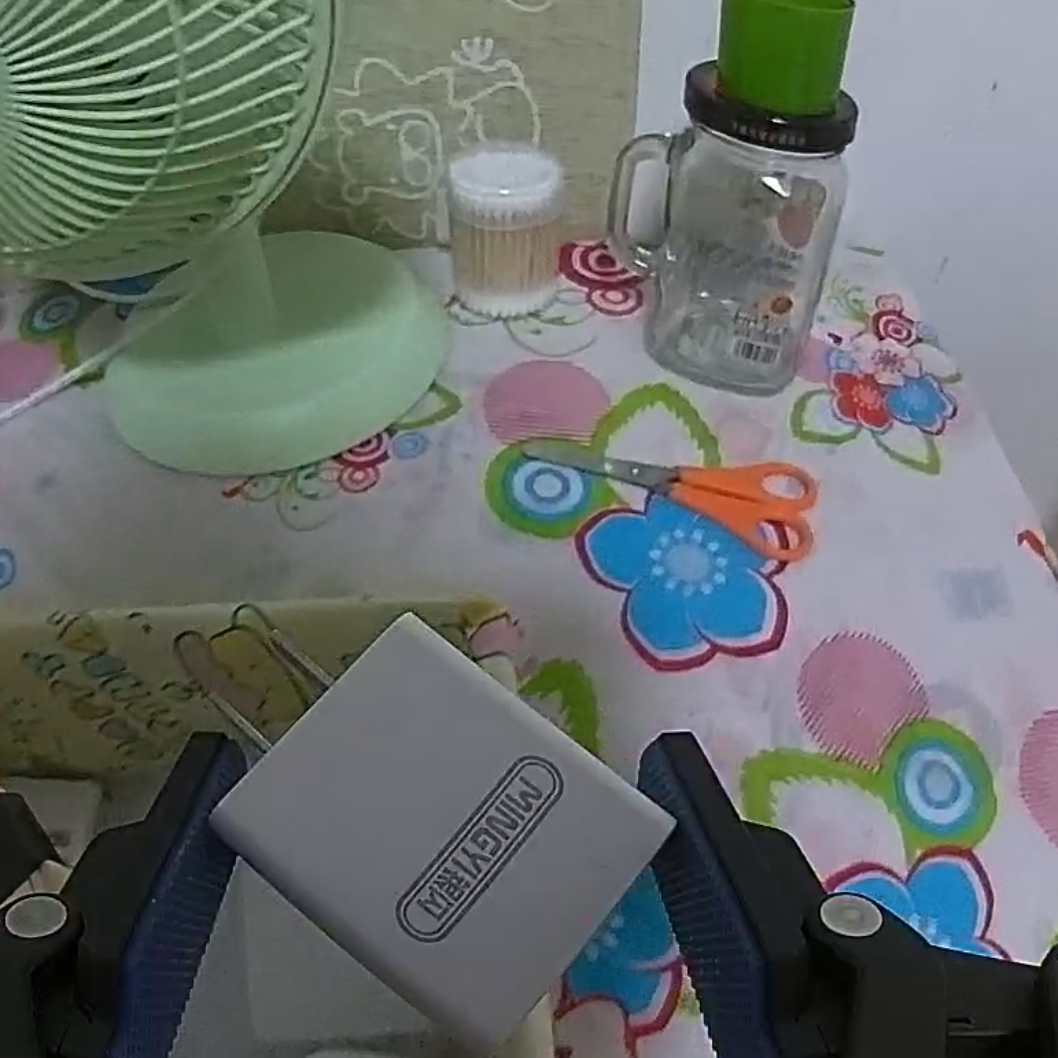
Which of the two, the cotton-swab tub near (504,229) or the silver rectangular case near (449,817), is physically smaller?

the silver rectangular case

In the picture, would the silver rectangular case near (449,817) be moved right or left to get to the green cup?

right

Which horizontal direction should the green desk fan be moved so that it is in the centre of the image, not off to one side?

right

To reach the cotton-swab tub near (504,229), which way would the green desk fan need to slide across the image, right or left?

right

